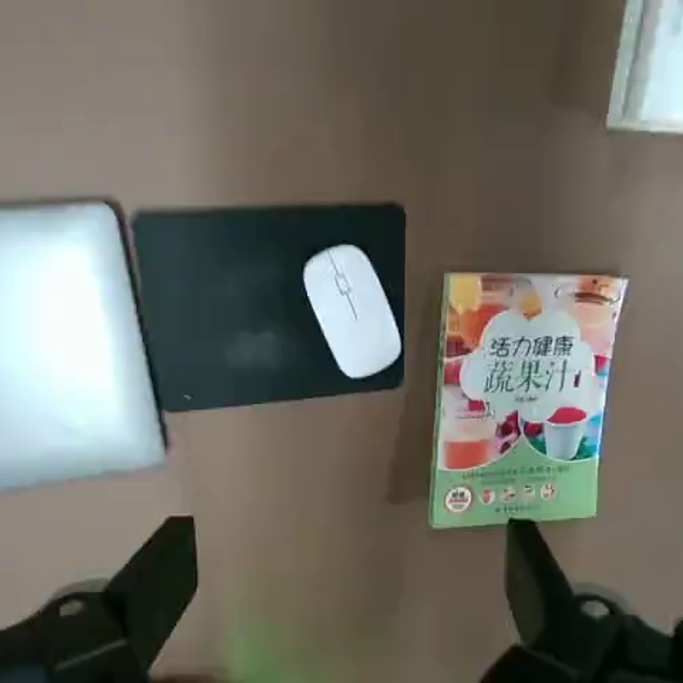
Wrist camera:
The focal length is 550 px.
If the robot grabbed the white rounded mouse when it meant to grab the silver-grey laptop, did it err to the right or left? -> right
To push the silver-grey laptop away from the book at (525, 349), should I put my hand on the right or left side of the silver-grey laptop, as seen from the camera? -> right
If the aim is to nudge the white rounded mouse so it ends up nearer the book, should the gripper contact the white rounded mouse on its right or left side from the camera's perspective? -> left
